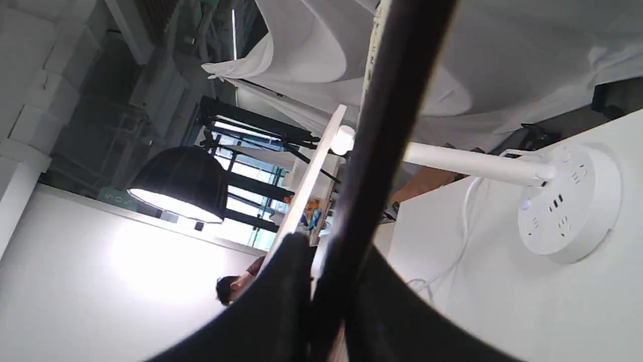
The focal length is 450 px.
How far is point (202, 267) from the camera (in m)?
3.91
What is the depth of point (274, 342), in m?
0.07
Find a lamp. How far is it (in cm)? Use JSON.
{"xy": [179, 184], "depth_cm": 346.9}
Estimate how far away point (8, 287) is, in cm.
362.1
